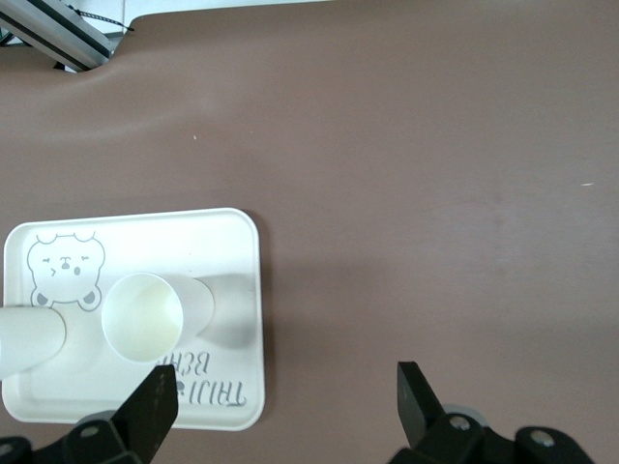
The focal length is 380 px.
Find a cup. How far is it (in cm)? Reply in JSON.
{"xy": [151, 311], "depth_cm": 39.2}
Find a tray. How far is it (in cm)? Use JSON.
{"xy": [209, 246], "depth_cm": 39.0}
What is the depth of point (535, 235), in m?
0.336
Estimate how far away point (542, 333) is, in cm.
33.0
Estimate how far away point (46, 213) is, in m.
0.433
